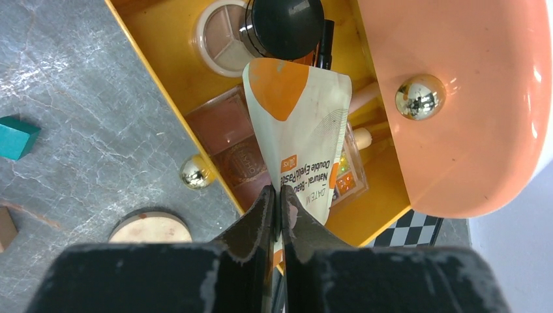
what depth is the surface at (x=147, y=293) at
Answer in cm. Depth: 3.0 centimetres.
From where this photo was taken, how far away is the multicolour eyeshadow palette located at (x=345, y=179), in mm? Maybe 241 millimetres.
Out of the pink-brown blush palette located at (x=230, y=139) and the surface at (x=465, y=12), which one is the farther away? The farther one is the pink-brown blush palette located at (x=230, y=139).
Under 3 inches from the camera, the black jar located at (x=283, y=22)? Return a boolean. False
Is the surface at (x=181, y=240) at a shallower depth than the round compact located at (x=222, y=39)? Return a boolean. False
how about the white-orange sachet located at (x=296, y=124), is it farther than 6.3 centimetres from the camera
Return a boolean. True
